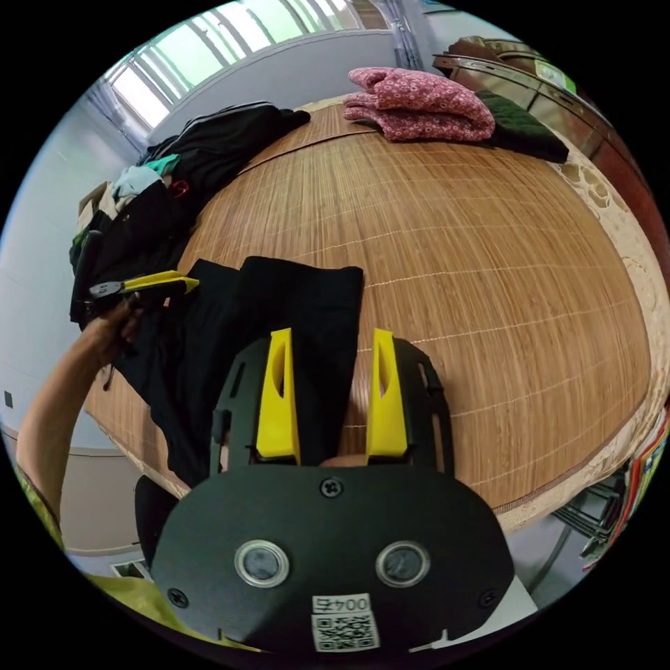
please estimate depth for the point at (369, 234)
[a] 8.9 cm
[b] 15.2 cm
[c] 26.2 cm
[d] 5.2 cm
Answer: c
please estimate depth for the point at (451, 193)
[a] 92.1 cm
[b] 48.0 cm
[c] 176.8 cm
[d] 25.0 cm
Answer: d
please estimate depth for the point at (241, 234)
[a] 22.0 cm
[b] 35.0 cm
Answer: b
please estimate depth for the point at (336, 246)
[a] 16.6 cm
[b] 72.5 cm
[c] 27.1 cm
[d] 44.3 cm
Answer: c
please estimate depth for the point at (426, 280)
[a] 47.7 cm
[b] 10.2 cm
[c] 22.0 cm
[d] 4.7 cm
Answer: c
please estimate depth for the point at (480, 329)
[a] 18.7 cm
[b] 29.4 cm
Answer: a
